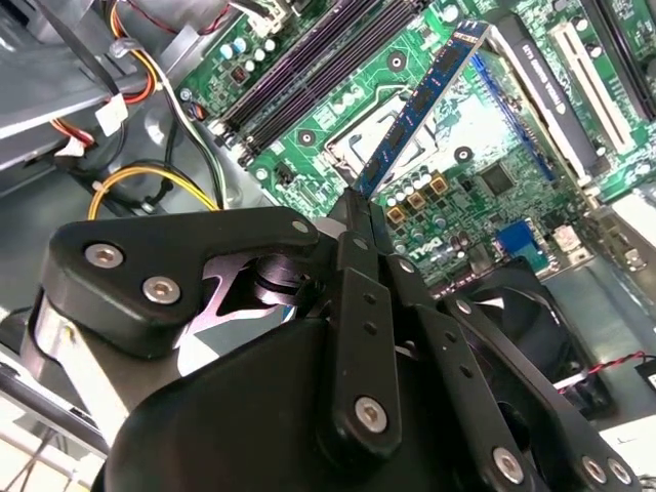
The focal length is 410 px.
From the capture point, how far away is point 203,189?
31.2 centimetres

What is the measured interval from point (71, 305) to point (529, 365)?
0.105 m

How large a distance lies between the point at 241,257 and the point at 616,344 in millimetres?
200

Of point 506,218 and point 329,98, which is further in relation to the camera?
point 506,218

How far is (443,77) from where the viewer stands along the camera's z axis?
16.7 centimetres

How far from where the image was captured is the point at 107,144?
299 millimetres

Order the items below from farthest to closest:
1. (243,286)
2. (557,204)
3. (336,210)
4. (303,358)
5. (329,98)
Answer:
(557,204)
(329,98)
(336,210)
(243,286)
(303,358)

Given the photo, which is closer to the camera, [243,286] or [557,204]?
[243,286]

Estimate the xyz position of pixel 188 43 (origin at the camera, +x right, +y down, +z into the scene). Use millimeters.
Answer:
(-89, -128, 258)

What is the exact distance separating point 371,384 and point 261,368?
0.063 ft

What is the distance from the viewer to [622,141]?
0.241m

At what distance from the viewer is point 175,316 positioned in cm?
7.0

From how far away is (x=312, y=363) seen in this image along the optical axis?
7.7 cm

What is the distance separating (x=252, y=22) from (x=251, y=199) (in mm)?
130

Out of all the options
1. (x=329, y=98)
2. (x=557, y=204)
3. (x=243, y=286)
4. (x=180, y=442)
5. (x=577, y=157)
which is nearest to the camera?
(x=180, y=442)

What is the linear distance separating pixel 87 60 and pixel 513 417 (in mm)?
236

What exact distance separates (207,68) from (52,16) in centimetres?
8.7

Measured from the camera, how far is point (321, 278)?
115 mm

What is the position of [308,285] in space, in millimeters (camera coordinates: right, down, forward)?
(-5, 12, 115)

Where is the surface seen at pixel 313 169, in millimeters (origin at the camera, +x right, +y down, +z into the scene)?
(-10, -52, 288)

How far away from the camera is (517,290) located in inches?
9.23

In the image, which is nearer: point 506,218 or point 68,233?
point 68,233

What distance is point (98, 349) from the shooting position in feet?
0.227
